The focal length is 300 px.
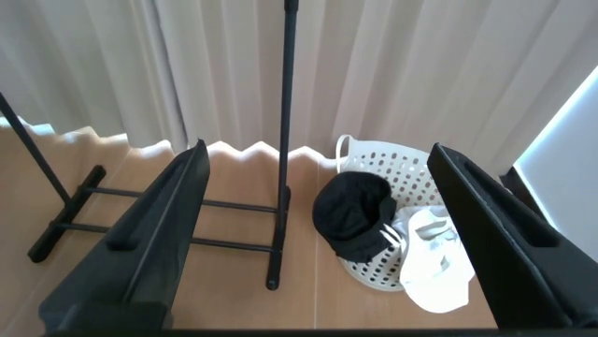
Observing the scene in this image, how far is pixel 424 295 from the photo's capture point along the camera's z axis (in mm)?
675

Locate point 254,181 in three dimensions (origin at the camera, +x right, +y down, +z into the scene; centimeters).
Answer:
(-18.1, 5.4, 124.3)

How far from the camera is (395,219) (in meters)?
0.764

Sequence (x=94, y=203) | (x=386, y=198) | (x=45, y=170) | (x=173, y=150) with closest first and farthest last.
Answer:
(x=386, y=198) → (x=45, y=170) → (x=94, y=203) → (x=173, y=150)

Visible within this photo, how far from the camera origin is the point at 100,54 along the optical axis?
1045 millimetres

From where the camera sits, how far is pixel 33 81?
1.133 metres

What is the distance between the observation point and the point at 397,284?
2.935 ft

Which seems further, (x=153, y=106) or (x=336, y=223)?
(x=153, y=106)

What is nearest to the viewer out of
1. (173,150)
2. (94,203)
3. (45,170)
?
(45,170)

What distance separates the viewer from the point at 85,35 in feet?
3.259

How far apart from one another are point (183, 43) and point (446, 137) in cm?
105.2

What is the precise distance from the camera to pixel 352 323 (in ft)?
2.900

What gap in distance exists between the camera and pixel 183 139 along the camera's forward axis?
50.04 inches

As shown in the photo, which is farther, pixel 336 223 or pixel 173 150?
pixel 173 150

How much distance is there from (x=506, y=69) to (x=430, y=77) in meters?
0.249

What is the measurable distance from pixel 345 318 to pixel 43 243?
972 mm

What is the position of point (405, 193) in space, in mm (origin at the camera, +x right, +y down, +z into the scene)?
(381, 90, 1076)

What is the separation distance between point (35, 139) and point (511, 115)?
196.2 centimetres

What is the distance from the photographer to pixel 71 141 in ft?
4.305

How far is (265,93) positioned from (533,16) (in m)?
0.879

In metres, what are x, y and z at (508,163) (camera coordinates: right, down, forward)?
(0.913, -0.019, 1.308)

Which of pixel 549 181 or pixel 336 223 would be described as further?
pixel 549 181

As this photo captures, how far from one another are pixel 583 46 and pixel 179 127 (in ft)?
4.662
